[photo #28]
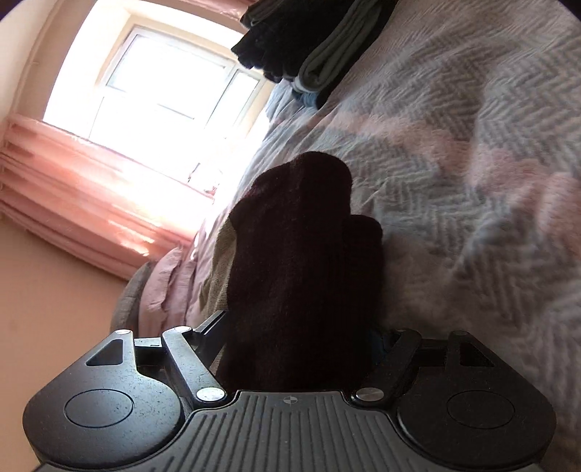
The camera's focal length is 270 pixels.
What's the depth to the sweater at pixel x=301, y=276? Approximately 0.105 metres
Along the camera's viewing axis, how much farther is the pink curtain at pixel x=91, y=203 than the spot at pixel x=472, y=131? Approximately 1.484 metres
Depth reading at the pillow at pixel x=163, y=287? Approximately 0.936 metres
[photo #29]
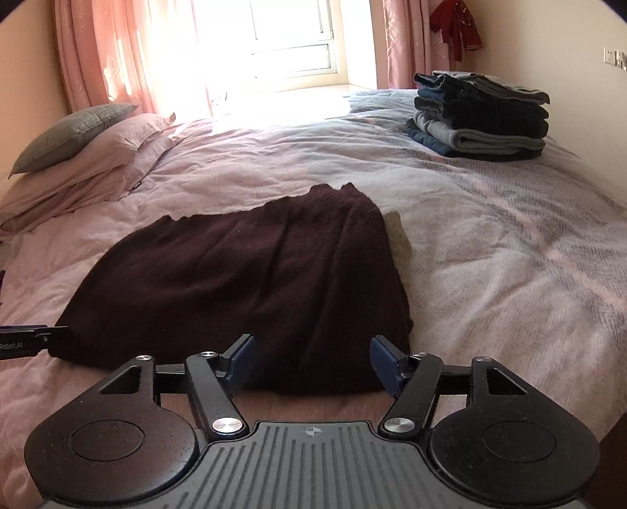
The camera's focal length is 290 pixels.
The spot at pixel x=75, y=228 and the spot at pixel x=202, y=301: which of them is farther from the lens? The spot at pixel x=75, y=228
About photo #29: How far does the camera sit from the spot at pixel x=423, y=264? Approximately 0.290 metres
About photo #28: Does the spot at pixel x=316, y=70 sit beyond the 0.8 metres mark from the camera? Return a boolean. False
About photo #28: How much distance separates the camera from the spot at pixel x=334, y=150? Approximately 0.262 metres
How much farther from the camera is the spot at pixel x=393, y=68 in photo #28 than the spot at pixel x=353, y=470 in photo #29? 0.153 metres
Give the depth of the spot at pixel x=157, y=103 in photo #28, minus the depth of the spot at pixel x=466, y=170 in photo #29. 1.570 metres
